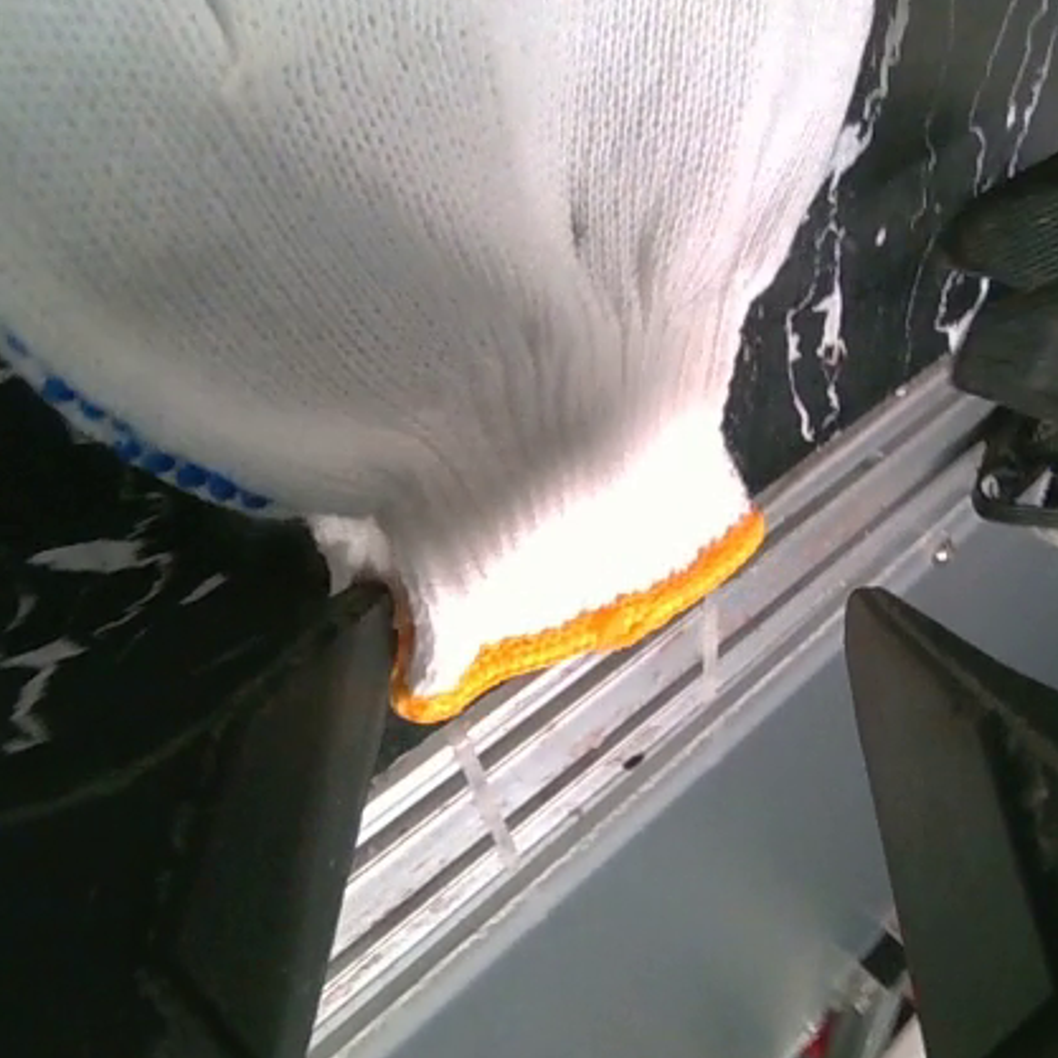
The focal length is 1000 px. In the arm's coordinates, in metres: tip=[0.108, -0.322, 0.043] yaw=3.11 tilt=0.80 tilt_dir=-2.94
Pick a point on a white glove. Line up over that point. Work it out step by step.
White glove: pixel (384, 211)
Going straight down, the gripper lands at: (579, 576)
Gap right in the image ≈ -0.019 m
Gap up in the image ≈ 0.064 m
Image right, in the arm's axes = (cos(yaw), sin(yaw)) = (cos(3.11), sin(3.11)) = (-1.000, 0.032)
Image up, in the arm's axes = (-sin(yaw), cos(yaw)) = (-0.032, -1.000)
Move = gap right * image right + gap up * image up = -0.019 * (-1.000, 0.032) + 0.064 * (-0.032, -1.000) = (0.017, -0.065) m
New position = tip + move = (0.108, -0.322) + (0.017, -0.065) = (0.125, -0.387) m
Distance to move = sqrt(0.017^2 + (-0.065)^2) = 0.067 m
Lined up to begin with (within 0.02 m)? 0.067 >= 0.02, so no
